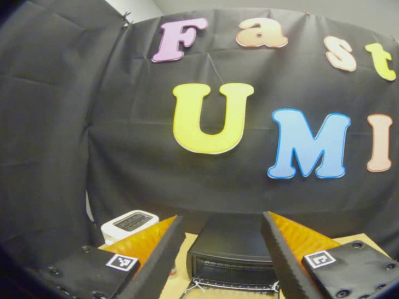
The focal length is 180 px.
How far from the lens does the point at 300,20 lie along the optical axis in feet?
1.82

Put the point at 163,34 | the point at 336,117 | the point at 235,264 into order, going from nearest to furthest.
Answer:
the point at 235,264, the point at 336,117, the point at 163,34

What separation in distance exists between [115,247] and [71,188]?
0.90 meters

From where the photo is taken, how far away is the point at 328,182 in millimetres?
590

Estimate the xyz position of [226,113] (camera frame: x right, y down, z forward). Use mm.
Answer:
(106, -167, 688)

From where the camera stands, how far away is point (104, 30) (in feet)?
2.55

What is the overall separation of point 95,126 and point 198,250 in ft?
2.79

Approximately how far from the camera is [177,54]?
75.6cm

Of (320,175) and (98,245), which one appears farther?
(98,245)

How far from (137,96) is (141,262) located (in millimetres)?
842

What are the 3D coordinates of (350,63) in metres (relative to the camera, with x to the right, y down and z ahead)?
(0.735, -0.475, 0.518)

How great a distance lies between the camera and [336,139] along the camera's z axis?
579mm

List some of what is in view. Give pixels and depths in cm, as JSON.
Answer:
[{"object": "white toaster", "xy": [129, 222], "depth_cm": 55.2}, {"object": "black electric oven", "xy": [232, 253], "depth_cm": 37.4}]

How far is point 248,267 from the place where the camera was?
0.33 meters

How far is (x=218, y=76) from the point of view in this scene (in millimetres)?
694

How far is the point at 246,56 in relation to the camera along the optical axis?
2.141 ft

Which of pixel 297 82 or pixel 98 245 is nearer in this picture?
pixel 297 82

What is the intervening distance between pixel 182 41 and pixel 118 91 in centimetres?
44.8
